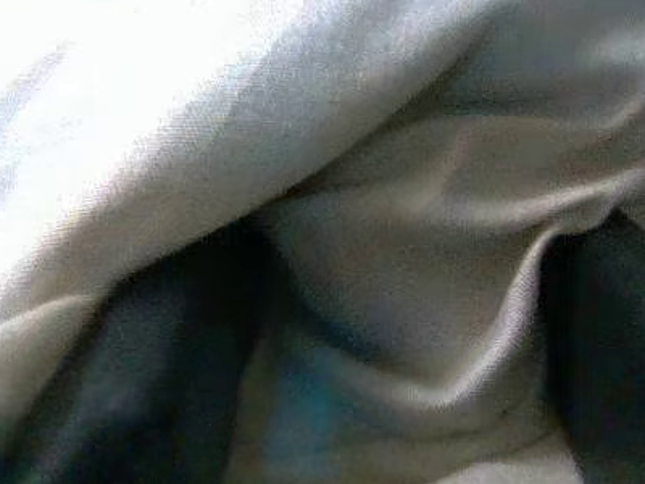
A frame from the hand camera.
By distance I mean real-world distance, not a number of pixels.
**Distance, the point at (482, 402) to the point at (607, 273)?**
About 2.1 cm.

**Find the real distance, not the image one, between the point at (520, 110) and the point at (492, 83).**
About 0.6 cm.

**What's the camera depth reading for the point at (410, 129)?**
About 7.8 cm.

